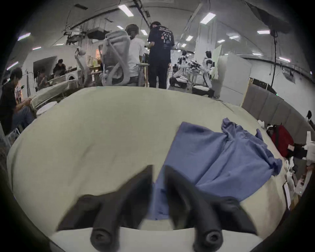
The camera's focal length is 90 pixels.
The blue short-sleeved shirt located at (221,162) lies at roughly 23 cm from the camera.
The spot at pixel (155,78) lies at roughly 132 cm from the camera.
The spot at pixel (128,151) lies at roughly 24 cm from the camera.
